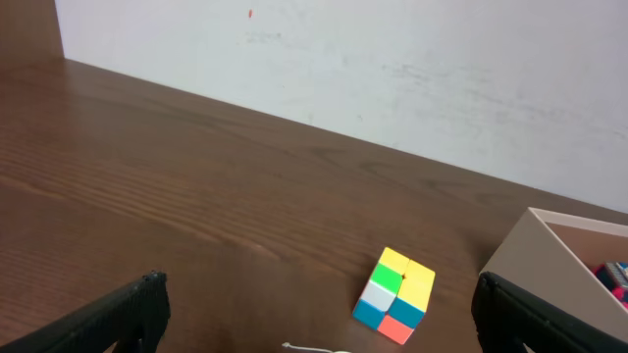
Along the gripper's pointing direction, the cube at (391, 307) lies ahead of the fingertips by 4.6 inches.
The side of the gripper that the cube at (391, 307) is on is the right.
